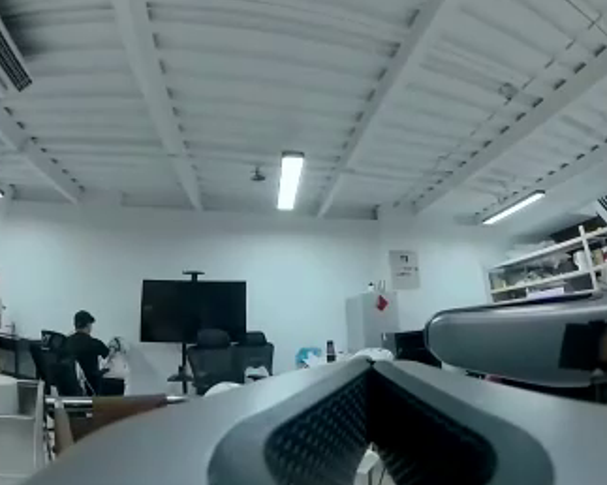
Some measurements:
Between the surface at <233, 166> and the surface at <232, 125>, which is further from where the shot was taken? Tell me briefly.
Farther: the surface at <233, 166>
Length of the straight line joining the surface at <200, 64> and the surface at <232, 125>? Answer in a sentence.
It's about 0.72 meters.
Is it more than 4 meters from the camera to the surface at <314, 29>?
No
Of the surface at <369, 0> and the surface at <329, 125>, which one is farther from the camera? Answer in a sentence.
The surface at <329, 125>, it's more distant.
Depth estimate for the surface at <200, 64>, please. Tell me briefly.
Estimated at 2.06 meters.
Estimate depth: the surface at <271, 93>. Tell me briefly.
Close to 2.35 meters.
